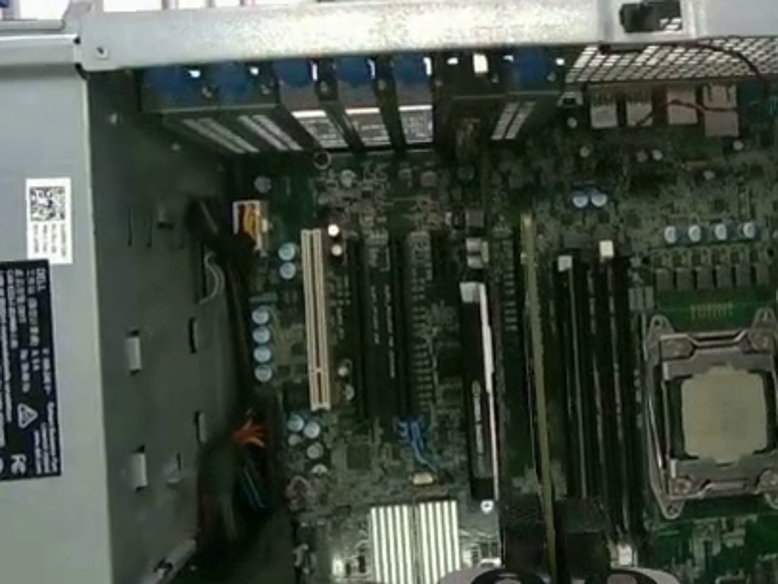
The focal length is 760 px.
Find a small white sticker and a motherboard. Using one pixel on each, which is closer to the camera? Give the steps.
Small white sticker: pixel (50, 210), depth ≈ 22.4 cm
Motherboard: pixel (596, 321), depth ≈ 38.2 cm
Compare the depths: 22.4 < 38.2
Closer to the camera: small white sticker
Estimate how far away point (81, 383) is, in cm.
22.3
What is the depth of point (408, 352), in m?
0.374
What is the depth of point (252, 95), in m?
0.265
